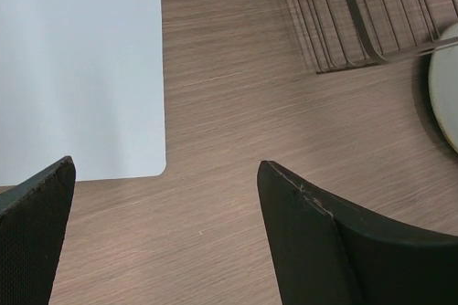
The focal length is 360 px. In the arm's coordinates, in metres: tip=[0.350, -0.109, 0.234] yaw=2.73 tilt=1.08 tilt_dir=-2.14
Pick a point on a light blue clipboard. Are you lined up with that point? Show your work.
Light blue clipboard: pixel (35, 38)
Where the gripper would land if lowered vertically: (112, 178)
Gap right in the picture ~ -0.076 m
Gap up in the picture ~ 0.127 m
Picture right, in the arm's axes = (cos(yaw), sin(yaw)) = (cos(2.73), sin(2.73)) = (-0.916, 0.400)
Picture up, in the arm's axes = (-sin(yaw), cos(yaw)) = (-0.400, -0.916)
Move = gap right * picture right + gap up * picture up = -0.076 * (-0.916, 0.400) + 0.127 * (-0.400, -0.916) = (0.019, -0.147) m
New position = tip + move = (0.350, -0.109) + (0.019, -0.147) = (0.369, -0.256) m
Distance to move = sqrt(0.019**2 + (-0.147)**2) = 0.148 m
Lined up (within 0.02 m)? 0.148 >= 0.02, so no
